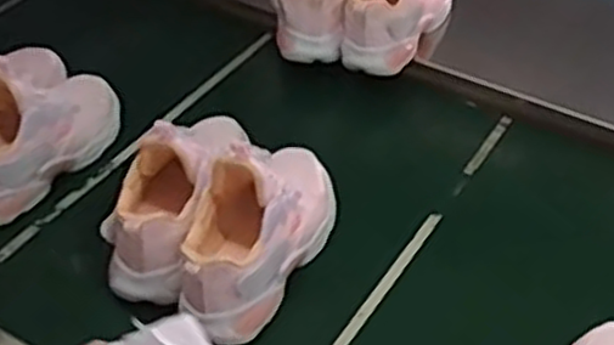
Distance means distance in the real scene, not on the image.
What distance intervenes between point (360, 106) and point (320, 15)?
0.125 meters

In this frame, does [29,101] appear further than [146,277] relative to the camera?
Yes

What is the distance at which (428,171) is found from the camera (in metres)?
0.926

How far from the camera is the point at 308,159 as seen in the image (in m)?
0.803

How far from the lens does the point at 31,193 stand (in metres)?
0.818

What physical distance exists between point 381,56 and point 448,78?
0.103 m

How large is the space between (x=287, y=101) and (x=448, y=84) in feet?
0.626

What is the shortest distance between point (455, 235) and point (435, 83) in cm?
23.1

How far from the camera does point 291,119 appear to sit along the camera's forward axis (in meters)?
0.999

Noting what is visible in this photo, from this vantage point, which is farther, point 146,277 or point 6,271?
point 6,271

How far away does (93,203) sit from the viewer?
33.31 inches

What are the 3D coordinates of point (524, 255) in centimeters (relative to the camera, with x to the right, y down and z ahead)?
(20.1, 7.7, 75.4)

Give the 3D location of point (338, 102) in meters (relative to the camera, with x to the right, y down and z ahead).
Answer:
(0.039, -0.082, 0.984)

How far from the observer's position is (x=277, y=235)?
69.4 centimetres

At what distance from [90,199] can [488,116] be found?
428mm

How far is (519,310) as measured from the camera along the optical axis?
710 mm

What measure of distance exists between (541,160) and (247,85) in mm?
356

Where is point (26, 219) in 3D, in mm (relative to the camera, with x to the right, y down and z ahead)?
(-262, 45, 816)

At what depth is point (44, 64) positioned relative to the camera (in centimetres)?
93.8

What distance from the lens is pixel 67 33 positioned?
47.00 inches
